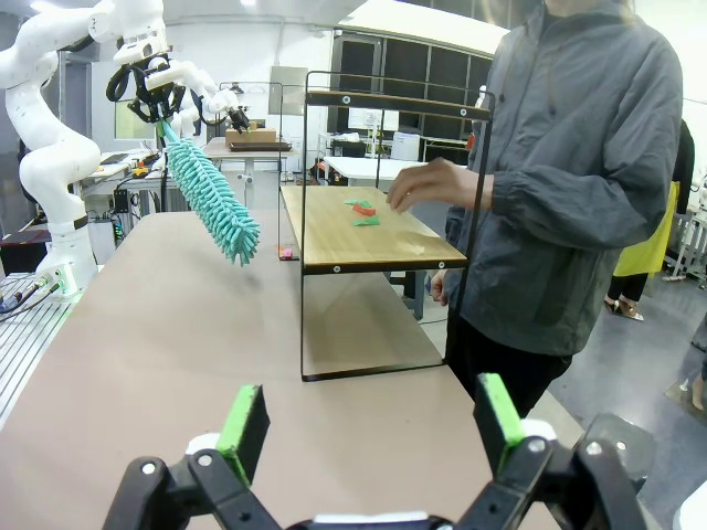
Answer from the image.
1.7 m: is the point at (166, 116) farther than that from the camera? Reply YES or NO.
NO
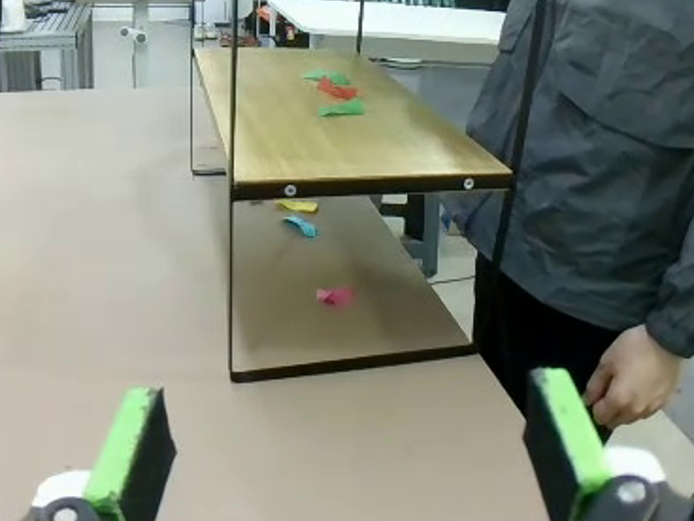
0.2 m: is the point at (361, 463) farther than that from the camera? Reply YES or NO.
YES
